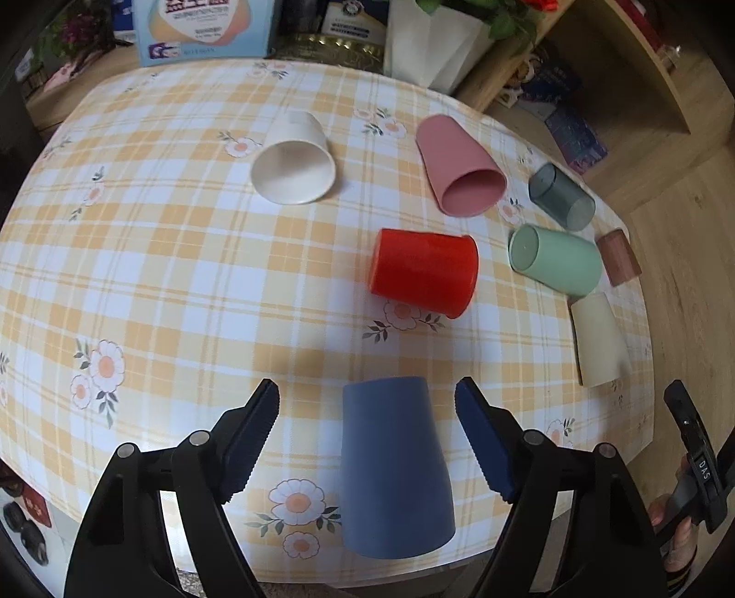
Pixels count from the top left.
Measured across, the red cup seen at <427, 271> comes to 69 millimetres.
